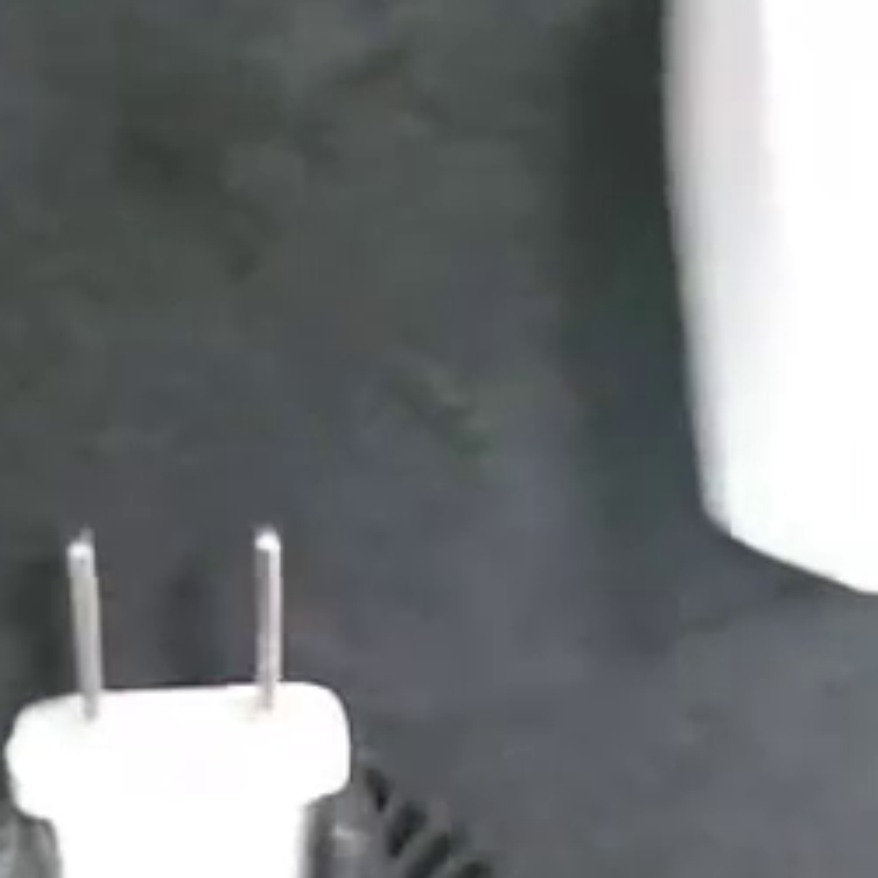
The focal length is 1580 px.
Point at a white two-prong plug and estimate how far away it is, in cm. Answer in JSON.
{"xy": [180, 792], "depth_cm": 11.3}
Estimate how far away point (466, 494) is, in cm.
12.4
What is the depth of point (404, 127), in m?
0.116
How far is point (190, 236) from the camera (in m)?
0.115
